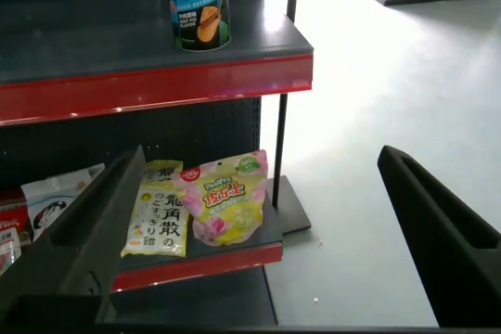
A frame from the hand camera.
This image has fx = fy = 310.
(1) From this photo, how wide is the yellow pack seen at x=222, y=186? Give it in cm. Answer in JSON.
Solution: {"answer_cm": 15.1}
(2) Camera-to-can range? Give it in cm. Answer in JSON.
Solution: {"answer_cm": 31.2}
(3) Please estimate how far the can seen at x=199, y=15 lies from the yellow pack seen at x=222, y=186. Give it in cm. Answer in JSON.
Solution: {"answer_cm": 31.4}
